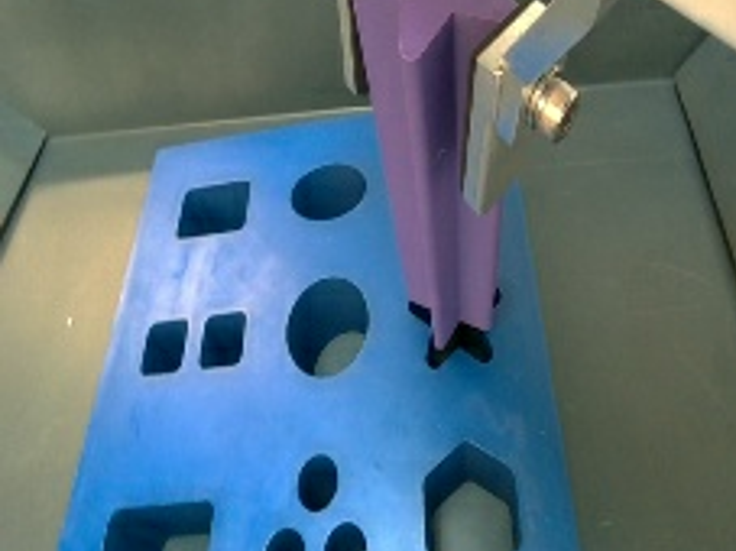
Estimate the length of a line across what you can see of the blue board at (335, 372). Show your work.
Real span ≈ 22.6 cm
Opposite edges: (105, 372), (549, 372)
Span in pixels = 549 − 105 = 444 px
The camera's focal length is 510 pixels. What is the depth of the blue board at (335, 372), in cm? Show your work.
Depth = focal length × real span / span in pixels = 510 × 22.6 / 444 = 26.0 cm
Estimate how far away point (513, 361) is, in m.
0.240
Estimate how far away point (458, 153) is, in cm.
15.2
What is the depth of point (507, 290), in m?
0.257
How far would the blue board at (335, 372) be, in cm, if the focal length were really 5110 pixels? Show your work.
Depth = focal length × real span / span in pixels = 5110 × 22.6 / 444 = 260.1 cm
